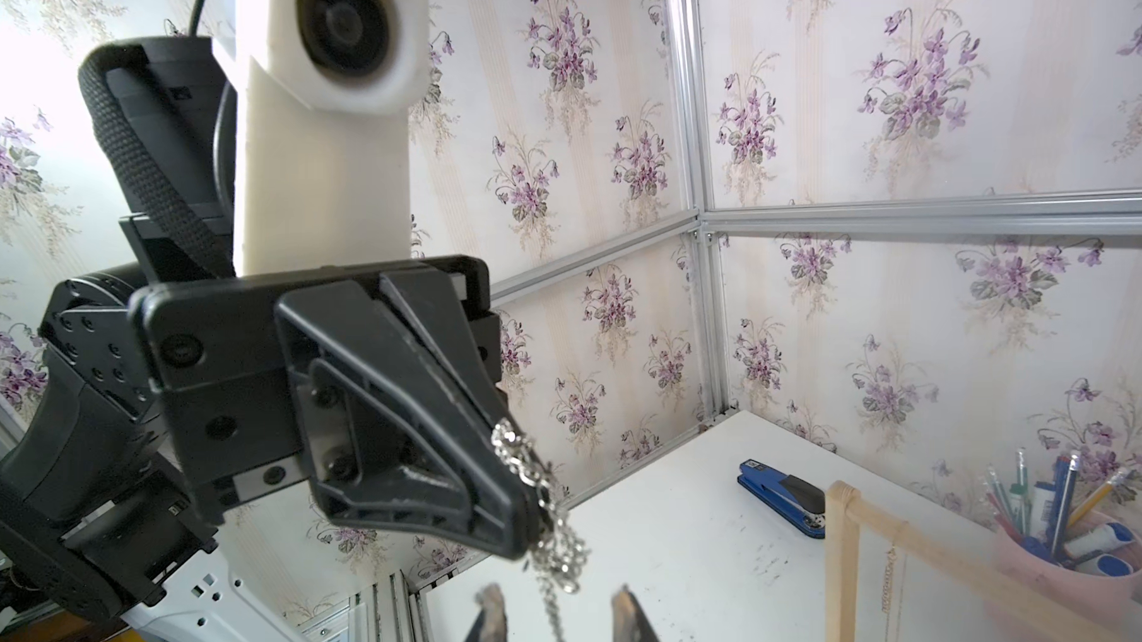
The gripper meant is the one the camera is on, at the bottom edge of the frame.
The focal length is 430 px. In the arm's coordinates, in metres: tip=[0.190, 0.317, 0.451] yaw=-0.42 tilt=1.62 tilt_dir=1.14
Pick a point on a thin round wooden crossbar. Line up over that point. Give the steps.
Thin round wooden crossbar: at (1037, 615)
Spot straight below the gripper: (554, 615)
Error right in the image ≈ 0.240 m
Error up in the image ≈ 0.110 m
Image right, in the arm's axes = (cos(yaw), sin(yaw)) = (cos(-0.42), sin(-0.42)) = (0.913, -0.408)
Image up, in the arm's axes = (-sin(yaw), cos(yaw)) = (0.408, 0.913)
Move = error right * image right + error up * image up = 0.240 * (0.913, -0.408) + 0.110 * (0.408, 0.913) = (0.264, 0.003) m
Goal = tip + move = (0.190, 0.317) + (0.264, 0.003) = (0.454, 0.320) m
Distance to move = sqrt(0.264^2 + 0.003^2) = 0.264 m
Lined up to begin with (within 0.02 m)? 0.264 >= 0.02, so no
